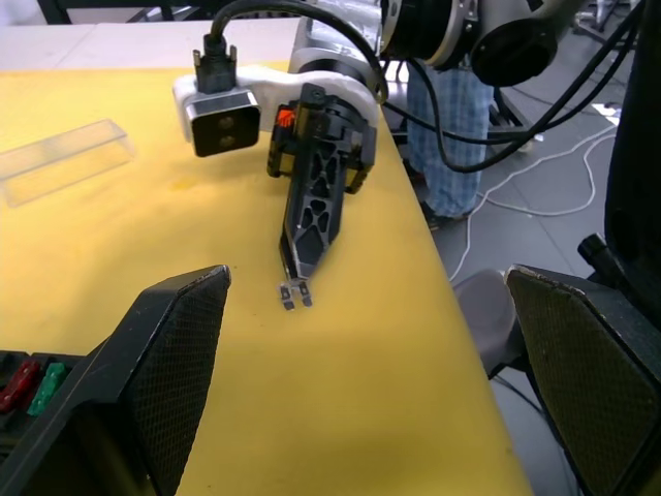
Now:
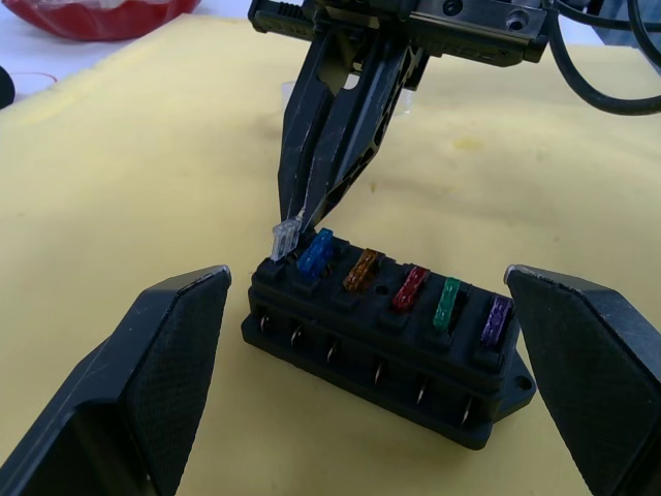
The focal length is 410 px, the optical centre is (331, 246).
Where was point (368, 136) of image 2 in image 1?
moved
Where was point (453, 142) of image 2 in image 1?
[180, 189]
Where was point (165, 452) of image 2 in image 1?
on the gripper
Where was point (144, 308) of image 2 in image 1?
on the gripper
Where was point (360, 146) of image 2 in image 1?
moved
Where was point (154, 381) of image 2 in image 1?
on the gripper
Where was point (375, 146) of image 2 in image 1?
moved
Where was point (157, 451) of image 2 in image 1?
on the gripper
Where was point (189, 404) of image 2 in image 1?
on the gripper
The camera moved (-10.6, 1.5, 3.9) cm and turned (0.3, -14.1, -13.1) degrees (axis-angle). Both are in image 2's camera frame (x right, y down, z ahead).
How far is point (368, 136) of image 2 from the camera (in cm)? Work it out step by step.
Same point in image 1: it moved, so can't triangulate
Estimated depth ~ 14.1 cm
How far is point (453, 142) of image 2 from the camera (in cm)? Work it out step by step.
Same point in image 1: (180, 189)
Lens distortion: small
Corrected for the turn = (180, 189) rotated by (-0.3, 14.1, 13.1) degrees = (302, 174)
Shift in x = 302 - 453 = -151 px
Pixels from centre = 302 - 331 = -29 px
Depth = (focal length * move right - pixels from centre * move ahead) / shift = (410 * (-10.6) - (-29) * 3.9) / (-151) = (-4346 - (-113.1)) / (-151) = -4232.9 / (-151) = 28.0 cm
